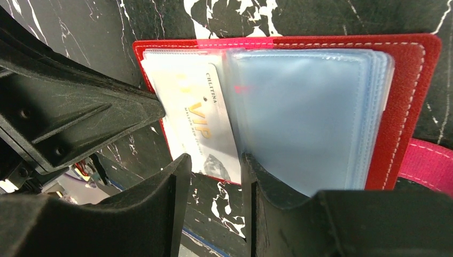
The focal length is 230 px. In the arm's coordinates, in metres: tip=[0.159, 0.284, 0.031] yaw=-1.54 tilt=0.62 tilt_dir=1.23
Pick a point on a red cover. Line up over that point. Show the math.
Red cover: pixel (414, 48)
Where the gripper would land: (223, 149)
Offset right in the image ≈ 0.075 m
Offset up in the image ≈ 0.079 m
Image right, in the arm's axes = (cos(yaw), sin(yaw)) = (cos(-1.54), sin(-1.54)) = (0.031, -1.000)
Image up, in the arm's axes = (-sin(yaw), cos(yaw)) = (1.000, 0.031)
Move = offset right · image right + offset up · image up = 0.075 · (0.031, -1.000) + 0.079 · (1.000, 0.031) = (0.081, -0.073) m
New position = tip + move = (0.159, 0.284) + (0.081, -0.073) = (0.240, 0.211) m
Length of the move = √(0.081² + (-0.073)²) = 0.109 m
Lined up already (within 0.02 m)? 0.109 ≥ 0.02, so no
